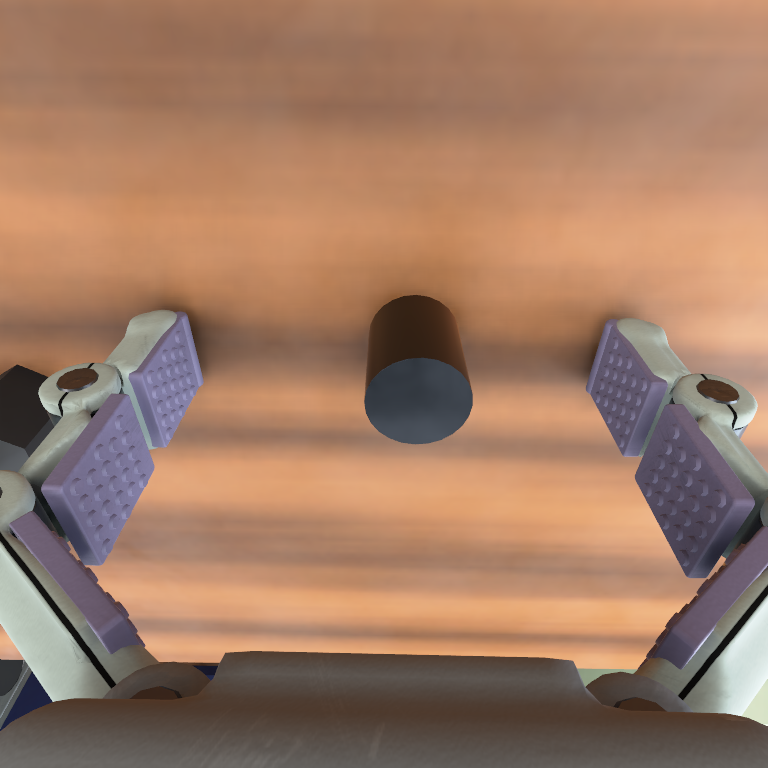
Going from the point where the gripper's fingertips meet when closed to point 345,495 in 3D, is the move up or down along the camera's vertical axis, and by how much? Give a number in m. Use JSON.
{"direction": "down", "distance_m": 0.047}

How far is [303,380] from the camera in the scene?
0.487 ft

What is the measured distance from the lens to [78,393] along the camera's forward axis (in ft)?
0.340

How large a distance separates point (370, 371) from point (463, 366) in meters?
0.021

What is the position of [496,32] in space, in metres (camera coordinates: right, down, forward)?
(0.022, -0.068, 0.101)

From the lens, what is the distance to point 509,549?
0.191 meters

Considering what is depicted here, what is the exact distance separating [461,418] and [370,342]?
1.17 inches

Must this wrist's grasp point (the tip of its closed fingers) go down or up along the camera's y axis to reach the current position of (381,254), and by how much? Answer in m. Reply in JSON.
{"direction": "up", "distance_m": 0.022}

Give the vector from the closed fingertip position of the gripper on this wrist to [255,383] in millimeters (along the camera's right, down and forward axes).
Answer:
(-40, 9, 10)

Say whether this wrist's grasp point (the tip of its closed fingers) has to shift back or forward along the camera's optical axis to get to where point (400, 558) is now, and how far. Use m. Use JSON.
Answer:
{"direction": "forward", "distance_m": 0.055}

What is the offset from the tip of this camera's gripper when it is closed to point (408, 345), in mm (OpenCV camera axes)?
(2, 1, -27)

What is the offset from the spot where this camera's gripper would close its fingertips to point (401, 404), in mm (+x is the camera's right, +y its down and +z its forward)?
(1, 14, -24)

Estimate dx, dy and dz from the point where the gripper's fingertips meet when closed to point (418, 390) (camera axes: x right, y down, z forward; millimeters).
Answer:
(5, 11, -27)

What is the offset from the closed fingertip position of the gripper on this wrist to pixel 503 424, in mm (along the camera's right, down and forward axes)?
(33, 22, 17)

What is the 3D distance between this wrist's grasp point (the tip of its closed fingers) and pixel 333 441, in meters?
0.040

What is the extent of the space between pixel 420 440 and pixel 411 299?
0.036 meters

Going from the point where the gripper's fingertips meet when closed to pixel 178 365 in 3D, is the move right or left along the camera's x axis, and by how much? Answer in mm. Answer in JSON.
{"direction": "left", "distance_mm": 53}

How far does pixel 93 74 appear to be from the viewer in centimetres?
10.5

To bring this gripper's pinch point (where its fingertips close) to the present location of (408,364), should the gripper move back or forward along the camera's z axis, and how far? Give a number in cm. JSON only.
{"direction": "back", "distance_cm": 3.0}

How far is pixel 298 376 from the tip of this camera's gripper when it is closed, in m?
0.029
